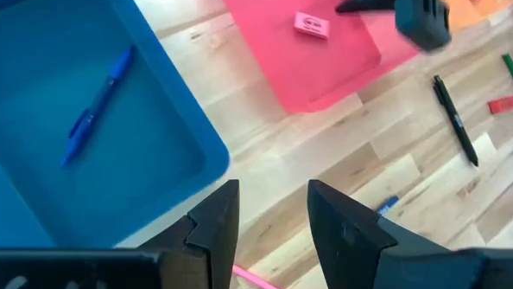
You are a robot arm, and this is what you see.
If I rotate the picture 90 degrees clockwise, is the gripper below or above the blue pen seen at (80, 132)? Below
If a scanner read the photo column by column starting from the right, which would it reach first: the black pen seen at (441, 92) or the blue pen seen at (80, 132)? The black pen
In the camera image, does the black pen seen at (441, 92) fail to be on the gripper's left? Yes
